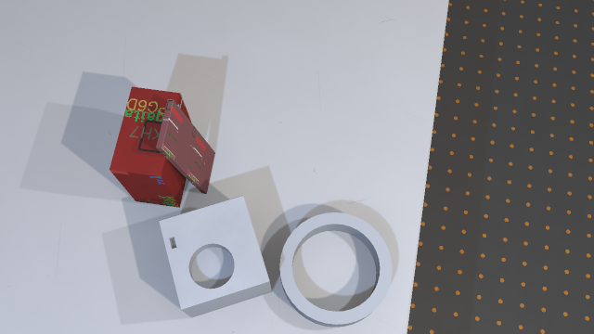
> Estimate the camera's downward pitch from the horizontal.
70 deg
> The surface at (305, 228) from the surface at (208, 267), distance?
9 cm
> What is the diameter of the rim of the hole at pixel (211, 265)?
4 cm
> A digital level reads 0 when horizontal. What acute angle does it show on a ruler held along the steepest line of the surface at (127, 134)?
0 deg
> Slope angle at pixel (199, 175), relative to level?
79 deg
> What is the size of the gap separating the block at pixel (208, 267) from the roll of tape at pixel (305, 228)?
1 cm
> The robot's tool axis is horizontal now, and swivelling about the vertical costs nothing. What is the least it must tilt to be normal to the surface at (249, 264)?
90 deg
